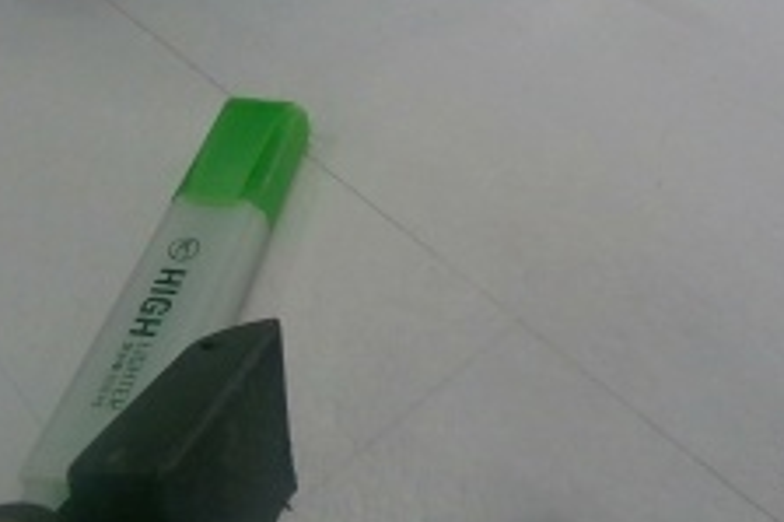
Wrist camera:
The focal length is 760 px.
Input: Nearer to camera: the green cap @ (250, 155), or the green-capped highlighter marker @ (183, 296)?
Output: The green-capped highlighter marker is closer.
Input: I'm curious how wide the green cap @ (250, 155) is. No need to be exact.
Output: I'd estimate 2 cm.
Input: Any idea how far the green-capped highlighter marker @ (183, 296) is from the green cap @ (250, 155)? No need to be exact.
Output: They're about 5 cm apart.
